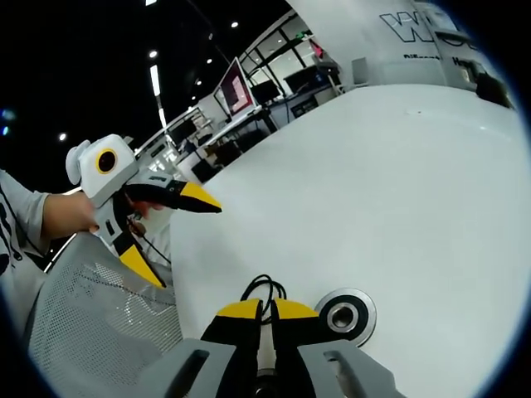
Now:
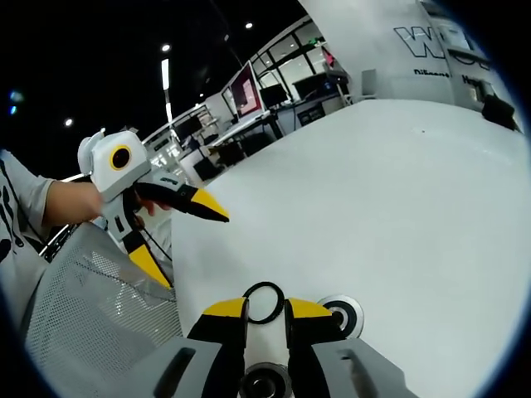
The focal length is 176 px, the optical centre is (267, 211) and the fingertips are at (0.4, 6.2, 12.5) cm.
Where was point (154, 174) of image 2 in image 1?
[143, 174]
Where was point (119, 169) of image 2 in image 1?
[106, 173]
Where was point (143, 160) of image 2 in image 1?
[130, 161]
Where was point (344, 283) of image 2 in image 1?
[352, 275]
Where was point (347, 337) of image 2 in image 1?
[359, 336]
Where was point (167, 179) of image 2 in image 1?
[155, 177]
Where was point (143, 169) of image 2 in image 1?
[131, 171]
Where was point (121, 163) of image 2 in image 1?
[108, 167]
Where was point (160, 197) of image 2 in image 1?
[151, 197]
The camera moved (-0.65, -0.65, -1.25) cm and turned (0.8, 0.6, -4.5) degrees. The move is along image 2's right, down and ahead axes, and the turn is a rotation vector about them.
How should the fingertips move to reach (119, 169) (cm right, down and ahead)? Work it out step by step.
Same point in image 1: (106, 173)
Lens distortion: too large to triangulate
Estimated depth ≈ 13.5 cm
Right of the camera ≈ -15.8 cm
Down from the camera ≈ -4.5 cm
Offset = (right, down, depth) − fingertips = (-15.8, -4.5, 13.5) − (0.4, 6.2, 12.5) = (-16.2, -10.7, 1.0) cm
Would closing now pinch that exact spot? no
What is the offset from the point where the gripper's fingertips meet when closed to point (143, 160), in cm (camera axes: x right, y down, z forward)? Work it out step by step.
Same point in image 1: (130, 161)
Lens distortion: too large to triangulate
Estimated depth ≈ 15.8 cm
Right of the camera ≈ -14.2 cm
Down from the camera ≈ -5.8 cm
Offset = (right, down, depth) − fingertips = (-14.2, -5.8, 15.8) − (0.4, 6.2, 12.5) = (-14.6, -12.0, 3.3) cm
Would closing now pinch that exact spot? no
